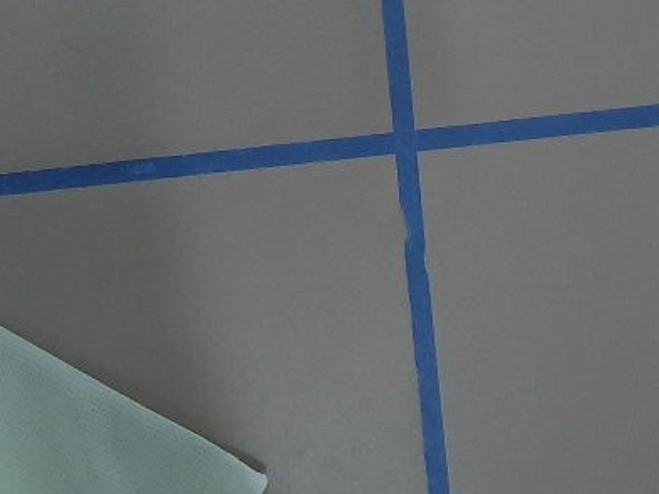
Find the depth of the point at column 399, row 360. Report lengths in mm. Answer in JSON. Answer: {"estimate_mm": 366}
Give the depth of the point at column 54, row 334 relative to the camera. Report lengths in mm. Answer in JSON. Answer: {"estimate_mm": 354}
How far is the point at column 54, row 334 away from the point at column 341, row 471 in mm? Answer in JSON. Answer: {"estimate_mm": 148}
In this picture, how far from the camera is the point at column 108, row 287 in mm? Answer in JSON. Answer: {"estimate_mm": 354}
